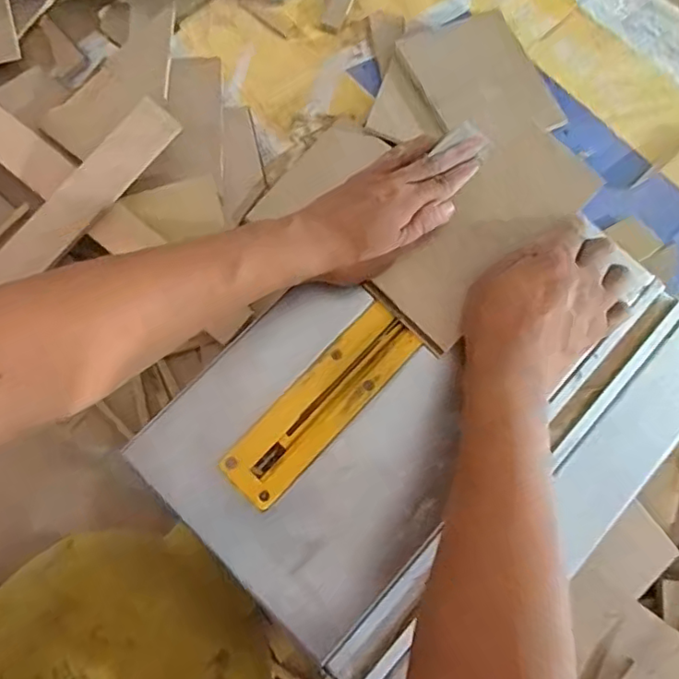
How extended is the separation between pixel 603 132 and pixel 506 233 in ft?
1.55

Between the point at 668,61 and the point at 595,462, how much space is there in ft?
2.22

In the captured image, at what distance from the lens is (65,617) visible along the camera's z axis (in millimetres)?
408

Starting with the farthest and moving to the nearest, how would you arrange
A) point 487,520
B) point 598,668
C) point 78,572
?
point 598,668
point 78,572
point 487,520

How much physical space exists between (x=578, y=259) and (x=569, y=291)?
0.03 meters

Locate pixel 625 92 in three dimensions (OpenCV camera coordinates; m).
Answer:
(0.401, -0.349, 0.814)

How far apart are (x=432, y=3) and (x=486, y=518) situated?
79.6cm

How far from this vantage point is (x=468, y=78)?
0.78 metres

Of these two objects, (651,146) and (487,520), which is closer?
(487,520)

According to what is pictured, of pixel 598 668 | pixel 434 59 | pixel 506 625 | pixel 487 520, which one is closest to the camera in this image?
pixel 506 625

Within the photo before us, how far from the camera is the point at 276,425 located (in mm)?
420

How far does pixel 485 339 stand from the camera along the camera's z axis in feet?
1.32

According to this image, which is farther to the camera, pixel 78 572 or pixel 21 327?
pixel 78 572

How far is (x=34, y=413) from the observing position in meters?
0.30

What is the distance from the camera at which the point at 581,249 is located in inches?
16.88

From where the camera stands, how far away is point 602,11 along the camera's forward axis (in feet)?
2.75

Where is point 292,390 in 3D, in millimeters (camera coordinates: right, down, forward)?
(-36, 38, 428)

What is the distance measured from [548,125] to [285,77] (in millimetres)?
371

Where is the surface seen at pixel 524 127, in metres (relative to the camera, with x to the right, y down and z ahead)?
(0.251, -0.291, 0.783)

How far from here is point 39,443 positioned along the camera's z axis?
634 mm

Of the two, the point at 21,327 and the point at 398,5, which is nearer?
the point at 21,327

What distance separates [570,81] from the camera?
82.0 cm

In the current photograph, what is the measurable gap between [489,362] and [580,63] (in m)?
0.64
